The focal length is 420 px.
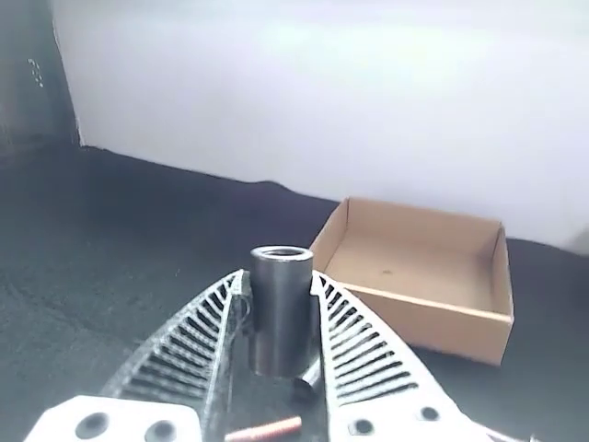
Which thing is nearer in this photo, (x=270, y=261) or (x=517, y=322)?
(x=270, y=261)

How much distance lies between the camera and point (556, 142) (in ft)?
1.31

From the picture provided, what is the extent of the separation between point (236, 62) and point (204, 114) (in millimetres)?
88

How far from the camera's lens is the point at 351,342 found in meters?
0.10

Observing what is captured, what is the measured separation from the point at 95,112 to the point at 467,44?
0.52 m

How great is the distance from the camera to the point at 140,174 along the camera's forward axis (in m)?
0.63

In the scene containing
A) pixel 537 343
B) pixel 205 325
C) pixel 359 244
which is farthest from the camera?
pixel 359 244

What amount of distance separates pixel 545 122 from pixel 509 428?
279 mm

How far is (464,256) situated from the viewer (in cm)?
42.1

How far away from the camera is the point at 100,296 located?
366 mm

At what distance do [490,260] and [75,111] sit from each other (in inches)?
24.26

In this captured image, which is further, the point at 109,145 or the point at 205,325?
the point at 109,145

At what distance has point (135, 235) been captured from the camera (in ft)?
1.52

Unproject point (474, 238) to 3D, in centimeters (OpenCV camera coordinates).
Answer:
(18.3, 2.4, 41.6)

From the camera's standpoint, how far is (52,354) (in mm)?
305

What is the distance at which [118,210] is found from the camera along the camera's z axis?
0.52m

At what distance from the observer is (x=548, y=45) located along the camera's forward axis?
14.57 inches

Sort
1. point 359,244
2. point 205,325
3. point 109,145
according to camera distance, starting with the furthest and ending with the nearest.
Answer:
1. point 109,145
2. point 359,244
3. point 205,325

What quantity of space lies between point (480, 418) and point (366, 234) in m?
0.22

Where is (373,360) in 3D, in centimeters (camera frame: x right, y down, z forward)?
(1.8, 3.2, 9.1)

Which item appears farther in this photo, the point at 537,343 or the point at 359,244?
the point at 359,244

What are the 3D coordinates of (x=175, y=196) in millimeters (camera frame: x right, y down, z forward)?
(-152, -23, 554)

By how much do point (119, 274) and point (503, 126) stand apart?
39.9 centimetres
